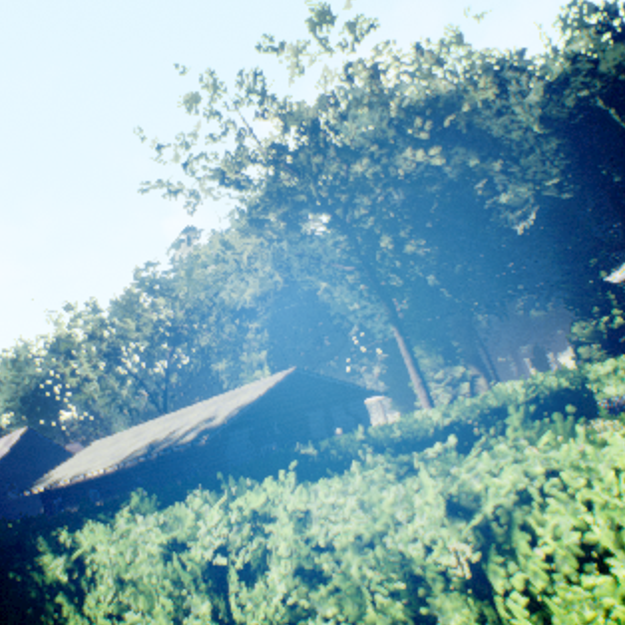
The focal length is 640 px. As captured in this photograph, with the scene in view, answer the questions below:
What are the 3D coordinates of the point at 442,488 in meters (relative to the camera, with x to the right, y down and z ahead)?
(1.22, 1.73, 6.70)

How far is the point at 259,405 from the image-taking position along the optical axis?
30.2m

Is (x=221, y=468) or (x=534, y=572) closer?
(x=534, y=572)

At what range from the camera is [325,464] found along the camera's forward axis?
21455 millimetres

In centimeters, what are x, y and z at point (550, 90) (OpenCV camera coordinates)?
(2331, -2254, 6691)

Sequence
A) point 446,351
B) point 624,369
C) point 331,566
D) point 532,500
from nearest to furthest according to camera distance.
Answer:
point 532,500 → point 331,566 → point 624,369 → point 446,351

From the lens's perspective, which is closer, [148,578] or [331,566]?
[331,566]

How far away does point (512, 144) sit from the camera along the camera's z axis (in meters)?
62.6

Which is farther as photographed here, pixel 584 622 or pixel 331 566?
pixel 331 566

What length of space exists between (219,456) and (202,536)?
20.7 meters

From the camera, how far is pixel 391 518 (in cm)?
603

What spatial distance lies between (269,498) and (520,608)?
4.57 metres

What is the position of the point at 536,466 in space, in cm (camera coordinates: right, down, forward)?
(166, 117, 530)

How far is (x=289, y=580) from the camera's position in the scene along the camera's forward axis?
23.0 feet

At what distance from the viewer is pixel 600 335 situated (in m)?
63.2

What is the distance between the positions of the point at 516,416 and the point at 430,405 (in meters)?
32.9

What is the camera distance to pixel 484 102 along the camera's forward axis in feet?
215

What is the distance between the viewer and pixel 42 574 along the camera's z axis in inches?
433

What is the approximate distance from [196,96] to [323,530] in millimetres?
32278

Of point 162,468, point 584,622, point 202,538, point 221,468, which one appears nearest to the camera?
point 584,622

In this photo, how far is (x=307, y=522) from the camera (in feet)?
23.5

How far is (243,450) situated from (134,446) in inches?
335

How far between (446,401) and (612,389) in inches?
788
